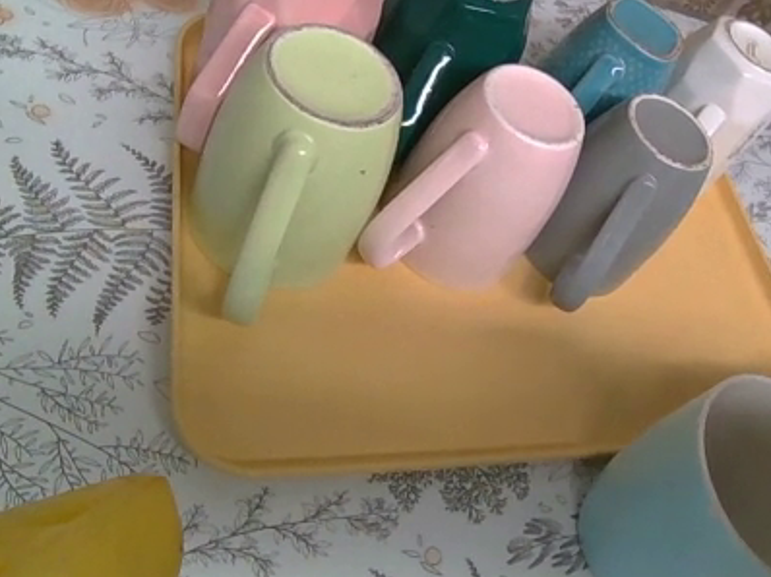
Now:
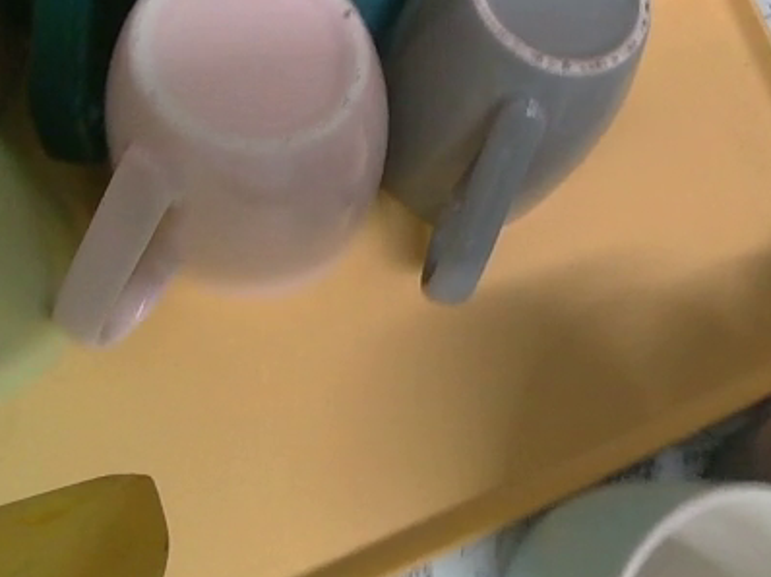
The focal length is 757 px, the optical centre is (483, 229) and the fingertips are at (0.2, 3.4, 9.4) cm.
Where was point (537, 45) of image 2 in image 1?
[659, 149]
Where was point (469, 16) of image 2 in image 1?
[626, 131]
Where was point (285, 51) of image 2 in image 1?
[549, 111]
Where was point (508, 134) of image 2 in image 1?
[633, 195]
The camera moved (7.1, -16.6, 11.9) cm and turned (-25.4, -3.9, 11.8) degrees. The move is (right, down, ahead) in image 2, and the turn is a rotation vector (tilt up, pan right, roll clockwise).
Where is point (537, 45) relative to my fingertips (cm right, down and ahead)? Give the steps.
Match in image 1: (659, 149)
Lens distortion: small
Without the rotation = (659, 149) rotated by (25.4, 3.9, -11.8) degrees = (688, -288)
Shift in y = -288 - 45 = -333 px
Pixels from centre = -288 - 229 = -517 px
Depth = (focal length · move down - pixels from centre · move ahead) / shift = (757 · (-16.6) - (-517) · 11.9) / (-333) = (-12566.2 - (-6152.3)) / (-333) = -6413.9 / (-333) = 19.3 cm
Right of the camera = (x - centre x) · depth / focal length = (537 - 483) · 19.3 / 757 = 1.4 cm
Down from the camera = (y - centre y) · depth / focal length = (45 - 229) · 19.3 / 757 = -4.7 cm
Offset = (right, down, depth) - fingertips = (1.4, -4.7, 19.3) - (0.2, 3.4, 9.4) = (1.2, -8.1, 9.9) cm
If I closed now, would that point be between the fingertips? no
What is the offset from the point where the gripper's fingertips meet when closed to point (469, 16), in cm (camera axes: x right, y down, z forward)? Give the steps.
Match in image 1: (626, 131)
Lens distortion: small
Without the rotation = (626, 131) rotated by (25.4, 3.9, -11.8) degrees = (646, -303)
Shift in y = -303 - 16 = -319 px
Pixels from centre = -303 - 229 = -532 px
Depth = (focal length · move down - pixels from centre · move ahead) / shift = (757 · (-16.6) - (-532) · 11.9) / (-319) = (-12566.2 - (-6330.8)) / (-319) = -6235.4 / (-319) = 19.5 cm
Right of the camera = (x - centre x) · depth / focal length = (469 - 483) · 19.5 / 757 = -0.4 cm
Down from the camera = (y - centre y) · depth / focal length = (16 - 229) · 19.5 / 757 = -5.5 cm
Offset = (right, down, depth) - fingertips = (-0.4, -5.5, 19.5) - (0.2, 3.4, 9.4) = (-0.6, -8.9, 10.1) cm
If I closed now, would that point be between the fingertips? no
